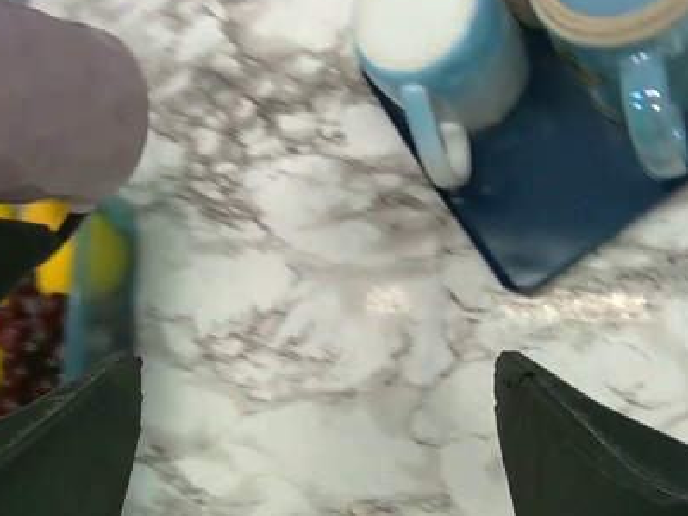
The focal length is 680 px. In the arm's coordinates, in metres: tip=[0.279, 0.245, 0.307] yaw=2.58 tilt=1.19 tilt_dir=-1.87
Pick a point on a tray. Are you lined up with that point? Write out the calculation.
Tray: pixel (556, 187)
Where the gripper would land, going straight down: (609, 415)
Offset right in the picture ≈ -0.016 m
Offset up in the picture ≈ 0.136 m
Picture right, in the arm's axes = (cos(yaw), sin(yaw)) = (cos(2.58), sin(2.58)) = (-0.846, 0.533)
Picture up, in the arm's axes = (-sin(yaw), cos(yaw)) = (-0.533, -0.846)
Move = offset right × picture right + offset up × picture up = -0.016 × (-0.846, 0.533) + 0.136 × (-0.533, -0.846) = (-0.059, -0.124) m
New position = tip + move = (0.279, 0.245) + (-0.059, -0.124) = (0.220, 0.121) m
Distance to move = √((-0.059)² + (-0.124)²) = 0.137 m
Lined up (within 0.02 m)? 0.137 ≥ 0.02, so no
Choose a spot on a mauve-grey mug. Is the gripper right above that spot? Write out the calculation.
Mauve-grey mug: pixel (12, 104)
Where the gripper would land, going straight down: (609, 415)
Offset right in the picture ≈ -0.151 m
Offset up in the picture ≈ 0.114 m
Picture right, in the arm's axes = (cos(yaw), sin(yaw)) = (cos(2.58), sin(2.58)) = (-0.846, 0.533)
Picture up, in the arm's axes = (-sin(yaw), cos(yaw)) = (-0.533, -0.846)
Move = offset right × picture right + offset up × picture up = -0.151 × (-0.846, 0.533) + 0.114 × (-0.533, -0.846) = (0.067, -0.177) m
New position = tip + move = (0.279, 0.245) + (0.067, -0.177) = (0.346, 0.068) m
Distance to move = √(0.067² + (-0.177)²) = 0.189 m
Lined up (within 0.02 m)? 0.189 ≥ 0.02, so no
